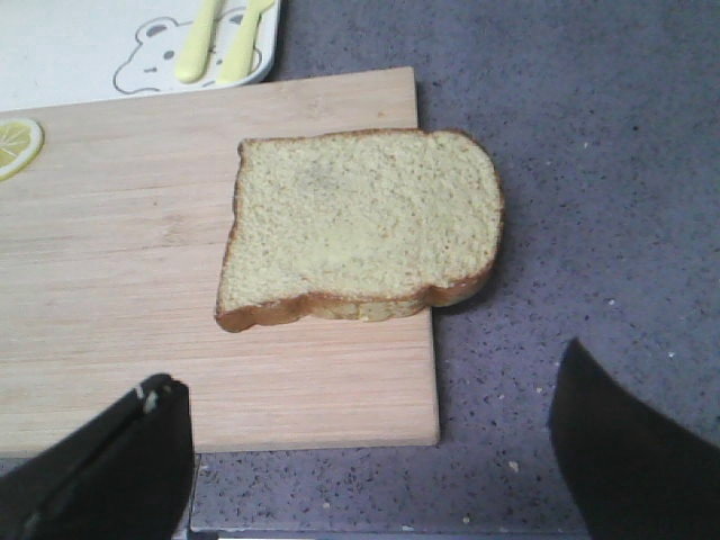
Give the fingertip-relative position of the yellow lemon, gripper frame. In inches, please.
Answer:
left 9.1, up 0.6 and forward 11.1
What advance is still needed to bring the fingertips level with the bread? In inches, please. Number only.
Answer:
6.6
